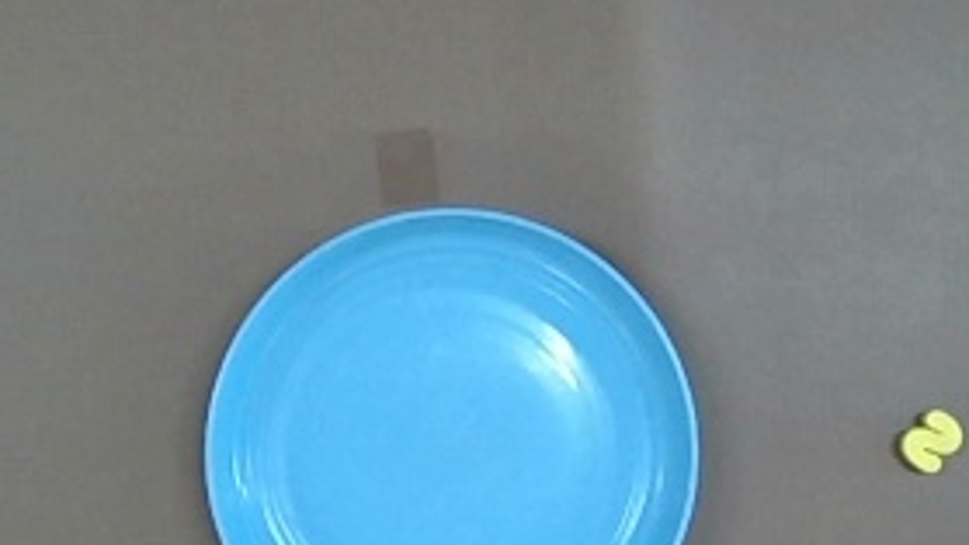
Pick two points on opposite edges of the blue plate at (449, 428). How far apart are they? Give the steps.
True size ≈ 19.7 cm
Edges: (206, 453), (696, 453)
Size in the image = 696 - 206 = 490 px
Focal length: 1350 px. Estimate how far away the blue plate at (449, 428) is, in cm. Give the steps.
Depth = focal length * true size / size in the image = 1350 * 19.7 / 490 = 54.3 cm
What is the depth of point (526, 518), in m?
0.56
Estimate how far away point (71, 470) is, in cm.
56.5
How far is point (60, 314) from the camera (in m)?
0.56
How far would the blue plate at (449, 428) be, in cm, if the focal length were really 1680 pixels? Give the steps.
Depth = focal length * true size / size in the image = 1680 * 19.7 / 490 = 67.5 cm
